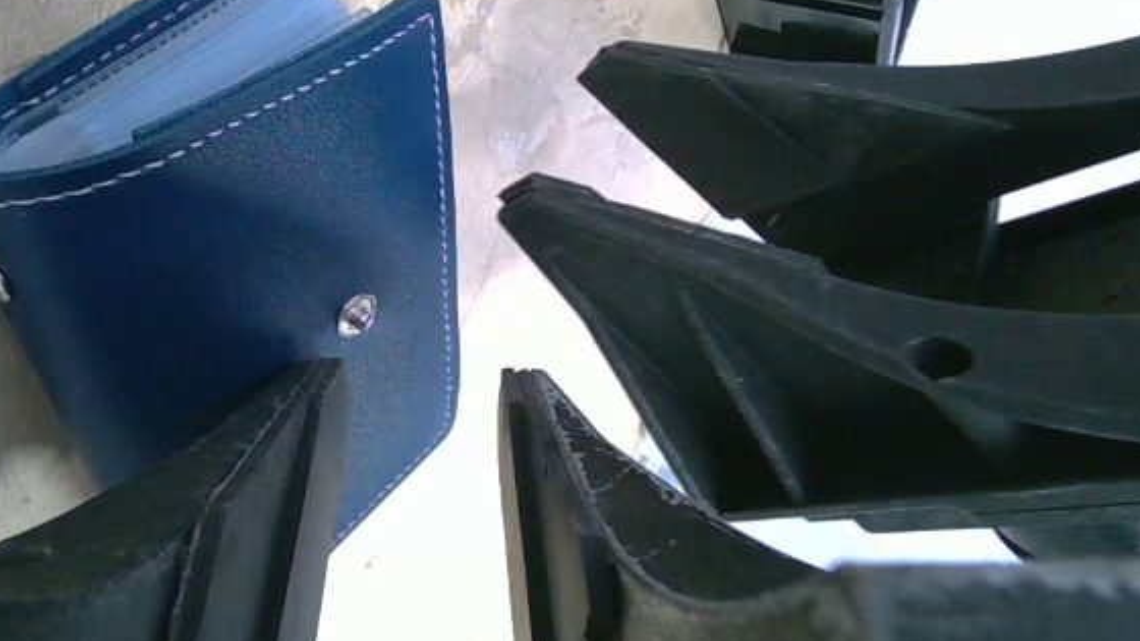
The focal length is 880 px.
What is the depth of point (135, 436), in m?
0.120
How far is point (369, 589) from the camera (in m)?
0.257
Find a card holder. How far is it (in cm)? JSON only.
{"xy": [218, 251], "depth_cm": 11.5}
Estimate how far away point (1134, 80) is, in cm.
16.2
